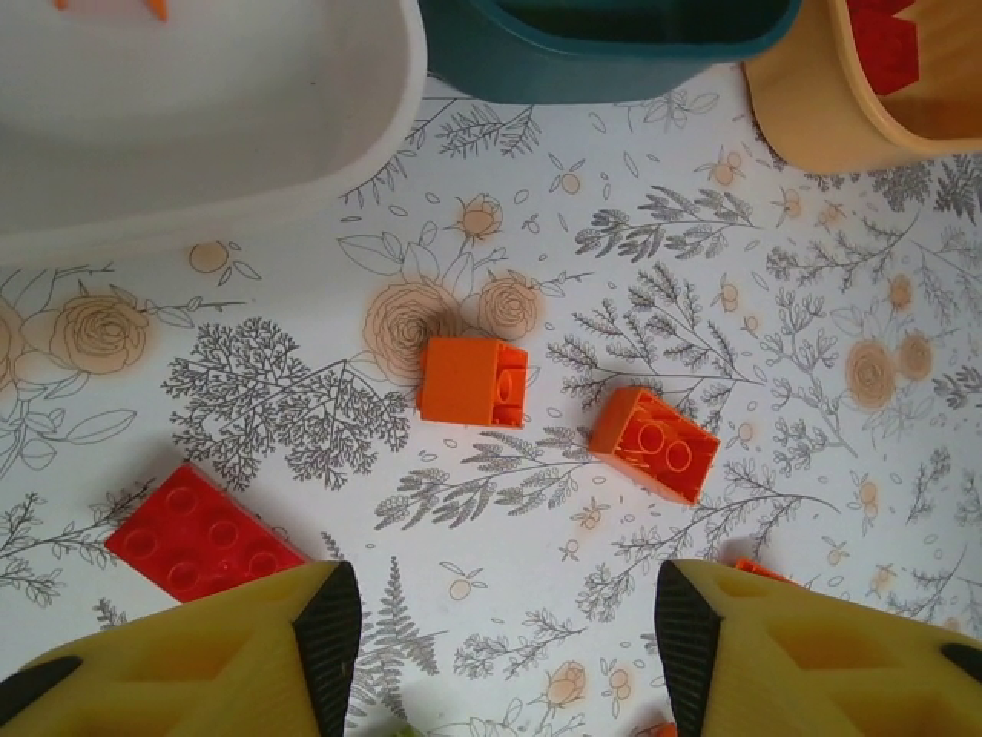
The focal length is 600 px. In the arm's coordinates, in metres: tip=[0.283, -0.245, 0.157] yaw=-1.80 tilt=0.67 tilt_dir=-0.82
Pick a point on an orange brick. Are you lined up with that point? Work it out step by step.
Orange brick: at (476, 376)
Spot straight below the gripper: (354, 495)
Error right in the picture ≈ 0.038 m
Error up in the picture ≈ 0.043 m
Picture right, in the arm's axes = (cos(yaw), sin(yaw)) = (cos(-1.80), sin(-1.80)) = (-0.227, -0.974)
Picture up, in the arm's axes = (-sin(yaw), cos(yaw)) = (0.974, -0.227)
Move = error right × picture right + error up × picture up = 0.038 × (-0.227, -0.974) + 0.043 × (0.974, -0.227) = (0.033, -0.047) m
Goal = tip + move = (0.283, -0.245) + (0.033, -0.047) = (0.316, -0.292) m
Distance to move = √(0.033² + (-0.047)²) = 0.057 m
Lined up (within 0.02 m)? 0.057 ≥ 0.02, so no
